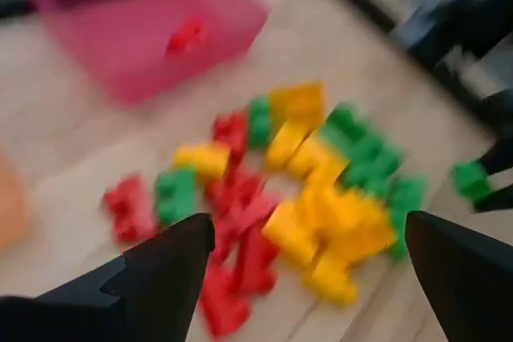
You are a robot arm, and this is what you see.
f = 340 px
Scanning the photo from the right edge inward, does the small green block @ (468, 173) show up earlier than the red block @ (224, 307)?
yes

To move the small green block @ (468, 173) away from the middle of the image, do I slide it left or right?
right

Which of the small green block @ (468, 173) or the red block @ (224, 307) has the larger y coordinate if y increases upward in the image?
the small green block

